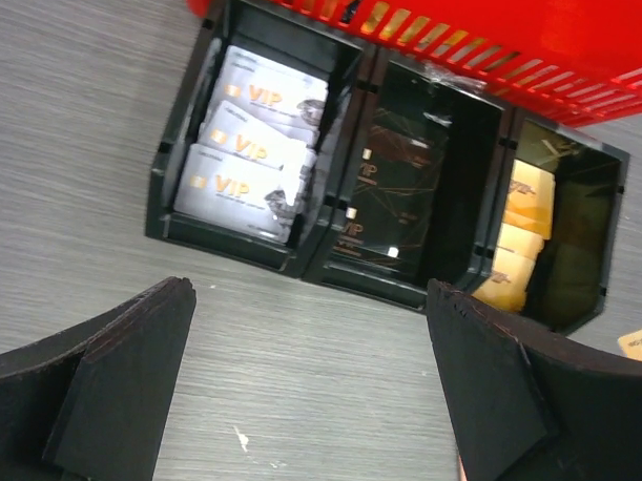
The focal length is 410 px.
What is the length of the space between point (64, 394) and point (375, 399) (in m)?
0.32

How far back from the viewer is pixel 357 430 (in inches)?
13.97

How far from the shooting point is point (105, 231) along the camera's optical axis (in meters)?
0.32

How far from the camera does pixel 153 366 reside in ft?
0.37

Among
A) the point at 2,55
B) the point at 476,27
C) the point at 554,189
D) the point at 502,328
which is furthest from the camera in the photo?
the point at 554,189

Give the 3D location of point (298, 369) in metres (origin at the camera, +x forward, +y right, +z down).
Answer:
(0.346, -0.019, 0.108)

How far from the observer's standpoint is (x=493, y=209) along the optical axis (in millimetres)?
312

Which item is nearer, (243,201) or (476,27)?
(476,27)

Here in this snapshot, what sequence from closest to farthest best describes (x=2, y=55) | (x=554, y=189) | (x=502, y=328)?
(x=502, y=328), (x=2, y=55), (x=554, y=189)

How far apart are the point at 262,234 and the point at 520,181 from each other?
9.92 inches

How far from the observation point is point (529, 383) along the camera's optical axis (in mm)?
80

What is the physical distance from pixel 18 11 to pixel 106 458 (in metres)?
0.36

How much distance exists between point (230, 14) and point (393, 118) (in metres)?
0.16

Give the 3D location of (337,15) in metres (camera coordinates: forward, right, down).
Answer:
(0.292, 0.012, -0.161)

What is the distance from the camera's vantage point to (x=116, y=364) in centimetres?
9.1

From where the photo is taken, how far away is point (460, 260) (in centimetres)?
31.5

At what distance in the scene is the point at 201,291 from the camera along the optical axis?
0.33 metres

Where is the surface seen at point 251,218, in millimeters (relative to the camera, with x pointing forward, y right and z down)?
(321, -54, -17)

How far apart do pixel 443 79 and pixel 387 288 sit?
164 mm

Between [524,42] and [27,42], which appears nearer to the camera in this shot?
[524,42]

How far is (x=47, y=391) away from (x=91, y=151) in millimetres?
297

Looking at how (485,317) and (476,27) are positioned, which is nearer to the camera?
(485,317)

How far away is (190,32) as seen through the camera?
1.119 ft
